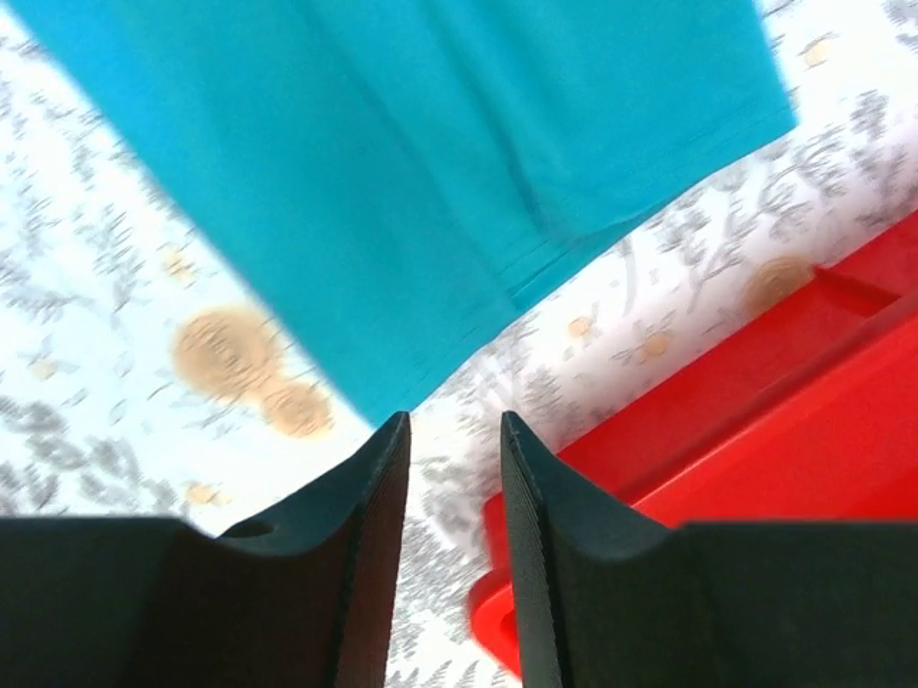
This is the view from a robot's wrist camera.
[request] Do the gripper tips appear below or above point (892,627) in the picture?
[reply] Above.
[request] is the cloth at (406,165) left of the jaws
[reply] Yes.
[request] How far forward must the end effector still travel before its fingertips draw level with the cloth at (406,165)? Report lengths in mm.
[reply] 121 millimetres.
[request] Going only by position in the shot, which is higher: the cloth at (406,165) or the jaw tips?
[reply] The cloth at (406,165).
